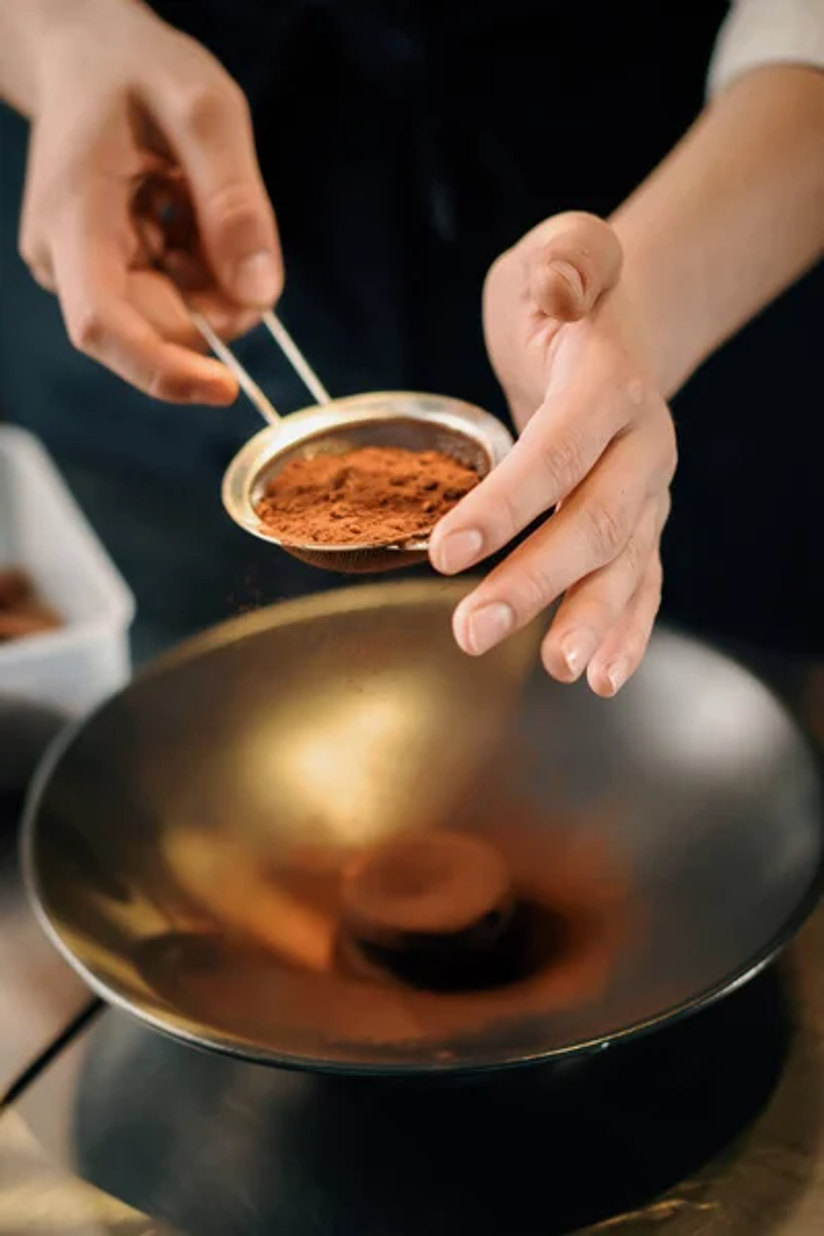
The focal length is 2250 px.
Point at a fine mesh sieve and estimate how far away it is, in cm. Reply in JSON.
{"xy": [345, 437], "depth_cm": 63.5}
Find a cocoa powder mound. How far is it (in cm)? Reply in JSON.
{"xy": [363, 497], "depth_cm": 59.7}
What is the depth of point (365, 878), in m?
0.65
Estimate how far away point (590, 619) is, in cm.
55.5
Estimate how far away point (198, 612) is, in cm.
83.8
